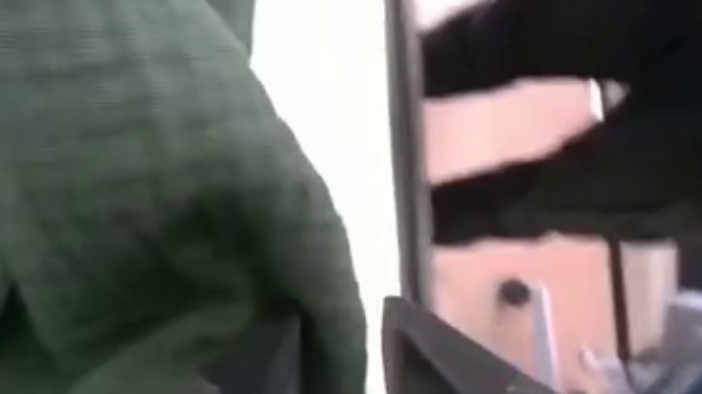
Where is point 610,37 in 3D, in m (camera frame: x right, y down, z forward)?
(0.259, -0.160, 0.664)

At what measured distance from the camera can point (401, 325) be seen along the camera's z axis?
0.092 meters

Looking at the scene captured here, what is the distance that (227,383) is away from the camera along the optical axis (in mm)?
70

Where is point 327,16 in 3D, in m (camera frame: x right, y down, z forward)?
(-0.009, -0.066, 0.231)

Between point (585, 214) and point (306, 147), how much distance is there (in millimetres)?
593

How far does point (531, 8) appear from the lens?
0.763m

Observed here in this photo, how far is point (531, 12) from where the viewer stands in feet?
2.507

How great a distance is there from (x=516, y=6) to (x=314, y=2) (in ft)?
2.053

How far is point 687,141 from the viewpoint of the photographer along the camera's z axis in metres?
0.619

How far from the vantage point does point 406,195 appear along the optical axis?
0.245m

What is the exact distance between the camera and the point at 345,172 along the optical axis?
0.745 feet

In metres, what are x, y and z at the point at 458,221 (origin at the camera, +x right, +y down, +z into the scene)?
(0.151, 0.037, 0.920)

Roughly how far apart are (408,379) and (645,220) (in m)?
0.667

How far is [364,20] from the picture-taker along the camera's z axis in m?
0.242

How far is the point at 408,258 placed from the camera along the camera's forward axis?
0.790 ft

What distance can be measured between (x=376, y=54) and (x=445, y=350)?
177 mm
